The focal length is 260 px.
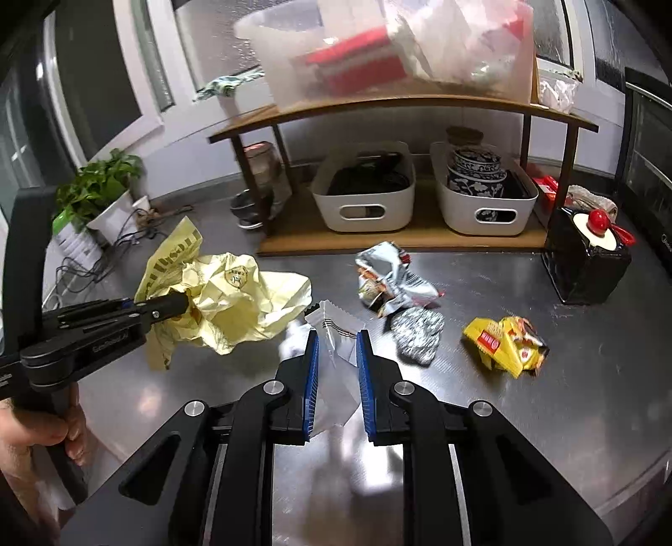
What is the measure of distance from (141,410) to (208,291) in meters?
0.222

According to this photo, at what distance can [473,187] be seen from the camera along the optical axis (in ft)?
0.876

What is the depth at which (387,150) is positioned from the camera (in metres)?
0.439

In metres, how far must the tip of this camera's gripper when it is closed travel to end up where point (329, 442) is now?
0.115

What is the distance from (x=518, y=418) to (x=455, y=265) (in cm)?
19.3

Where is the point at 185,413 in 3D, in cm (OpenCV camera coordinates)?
(-4.2, 3.9, 5.6)

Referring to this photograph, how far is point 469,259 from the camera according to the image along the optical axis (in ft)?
0.958

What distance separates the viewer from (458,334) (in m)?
0.228

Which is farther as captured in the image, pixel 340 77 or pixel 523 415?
pixel 340 77

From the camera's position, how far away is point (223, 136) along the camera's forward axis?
0.244 metres

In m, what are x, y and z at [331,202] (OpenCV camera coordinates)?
(-0.005, -0.094, 0.320)

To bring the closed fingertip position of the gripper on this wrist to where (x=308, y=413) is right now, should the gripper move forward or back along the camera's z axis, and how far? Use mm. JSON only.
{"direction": "back", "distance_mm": 64}

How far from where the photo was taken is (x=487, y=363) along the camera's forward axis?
7.20 inches

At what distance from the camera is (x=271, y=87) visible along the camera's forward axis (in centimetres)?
24.4

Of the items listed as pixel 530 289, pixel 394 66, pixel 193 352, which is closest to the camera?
pixel 394 66

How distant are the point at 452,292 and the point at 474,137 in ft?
0.821

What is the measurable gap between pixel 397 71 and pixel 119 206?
772mm

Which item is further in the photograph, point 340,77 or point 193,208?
point 193,208

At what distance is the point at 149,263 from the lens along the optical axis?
0.519ft

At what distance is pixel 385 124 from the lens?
414 mm

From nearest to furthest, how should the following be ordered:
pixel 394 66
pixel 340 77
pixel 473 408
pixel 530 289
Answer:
pixel 473 408, pixel 394 66, pixel 340 77, pixel 530 289

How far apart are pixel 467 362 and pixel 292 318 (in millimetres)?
162

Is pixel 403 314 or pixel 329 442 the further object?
pixel 403 314

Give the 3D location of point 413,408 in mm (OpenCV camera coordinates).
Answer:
(22, 36, 62)

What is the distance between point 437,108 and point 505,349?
16.72 inches

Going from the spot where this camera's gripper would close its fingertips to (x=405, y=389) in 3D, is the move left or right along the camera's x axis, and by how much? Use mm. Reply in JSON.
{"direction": "right", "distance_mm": 20}

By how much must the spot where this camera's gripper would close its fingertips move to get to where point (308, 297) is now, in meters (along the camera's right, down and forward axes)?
(-0.022, -0.020, 0.071)
